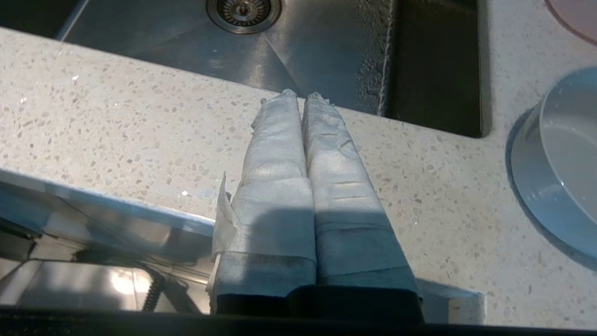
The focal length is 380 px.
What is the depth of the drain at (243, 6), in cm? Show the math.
Physical size ≈ 11.6 cm
Edge pixels: (206, 6), (280, 6)
Size in pixels = 280 - 206 = 74 px
Distance from the camera = focal length * physical size / size in pixels = 380 * 11.6 / 74 = 59.6 cm
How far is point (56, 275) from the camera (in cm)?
74.2
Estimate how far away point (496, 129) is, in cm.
24.8
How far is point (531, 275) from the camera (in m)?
0.20
